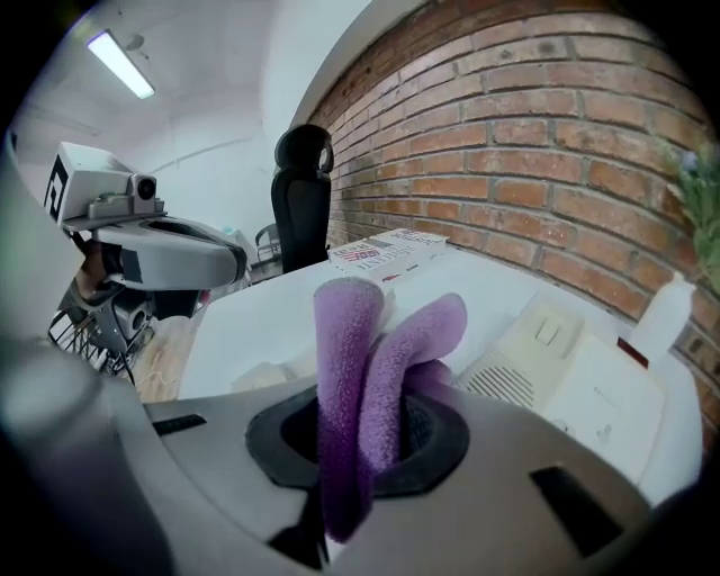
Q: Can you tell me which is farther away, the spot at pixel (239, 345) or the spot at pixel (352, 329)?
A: spot at pixel (239, 345)
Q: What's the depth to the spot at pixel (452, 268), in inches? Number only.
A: 12.8
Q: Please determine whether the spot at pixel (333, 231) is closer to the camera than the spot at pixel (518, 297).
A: No
